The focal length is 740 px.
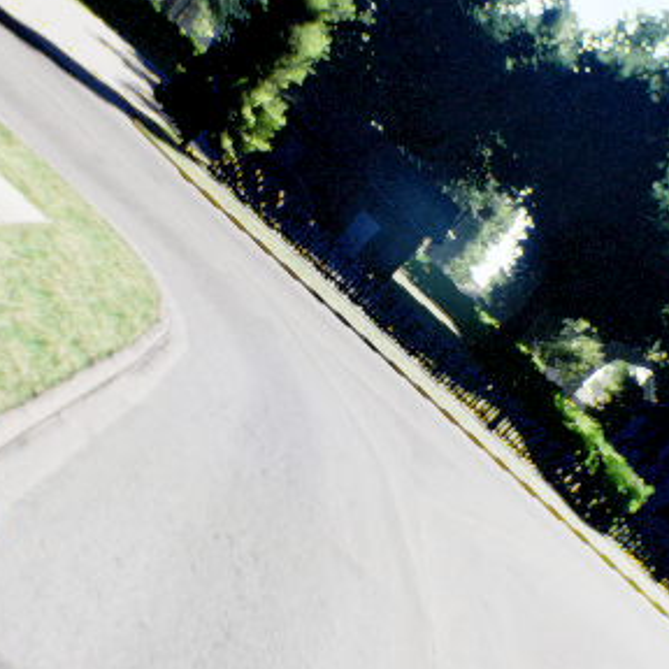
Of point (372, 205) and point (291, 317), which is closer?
point (291, 317)

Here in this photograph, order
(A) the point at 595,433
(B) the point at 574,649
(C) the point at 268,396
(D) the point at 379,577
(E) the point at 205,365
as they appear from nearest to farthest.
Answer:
(D) the point at 379,577, (E) the point at 205,365, (C) the point at 268,396, (B) the point at 574,649, (A) the point at 595,433

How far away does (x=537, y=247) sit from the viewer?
48957 millimetres

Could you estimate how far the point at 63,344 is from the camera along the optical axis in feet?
23.0

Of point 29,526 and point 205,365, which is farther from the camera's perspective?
point 205,365

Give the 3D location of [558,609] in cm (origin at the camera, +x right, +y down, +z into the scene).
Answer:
(393, 477, 1294)

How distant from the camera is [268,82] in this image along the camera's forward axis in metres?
23.6

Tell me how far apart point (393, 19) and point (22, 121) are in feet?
166

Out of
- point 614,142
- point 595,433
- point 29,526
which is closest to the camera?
point 29,526

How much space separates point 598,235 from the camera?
1656 inches

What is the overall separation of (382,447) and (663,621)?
1250 cm

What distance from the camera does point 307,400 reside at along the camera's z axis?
38.6 ft

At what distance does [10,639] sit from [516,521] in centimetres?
1369

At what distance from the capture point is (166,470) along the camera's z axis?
269 inches

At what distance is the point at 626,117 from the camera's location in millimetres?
38730

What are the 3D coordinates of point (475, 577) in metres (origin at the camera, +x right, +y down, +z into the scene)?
(2.09, 3.54, 10.92)

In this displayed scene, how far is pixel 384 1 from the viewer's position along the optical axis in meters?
58.4

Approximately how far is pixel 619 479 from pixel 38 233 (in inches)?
832

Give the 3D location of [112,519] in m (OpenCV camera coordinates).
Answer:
(-1.64, 1.37, 5.66)

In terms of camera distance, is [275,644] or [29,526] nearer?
[29,526]

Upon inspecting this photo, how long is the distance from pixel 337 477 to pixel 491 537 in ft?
15.7

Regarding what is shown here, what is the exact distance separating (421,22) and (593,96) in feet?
68.4

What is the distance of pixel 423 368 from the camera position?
79.0ft
